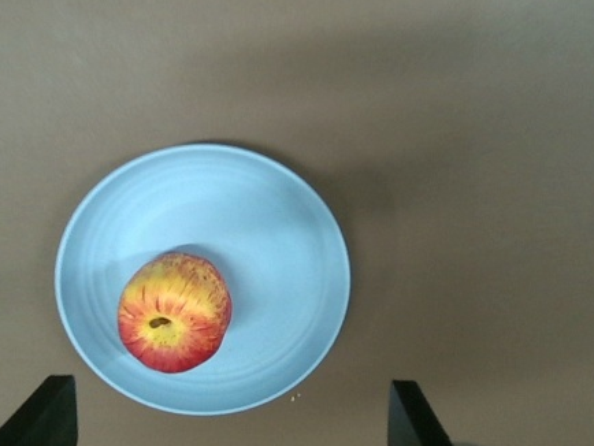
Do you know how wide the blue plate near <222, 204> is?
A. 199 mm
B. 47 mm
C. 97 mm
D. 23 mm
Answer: A. 199 mm
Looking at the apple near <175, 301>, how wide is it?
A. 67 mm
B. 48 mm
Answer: A. 67 mm
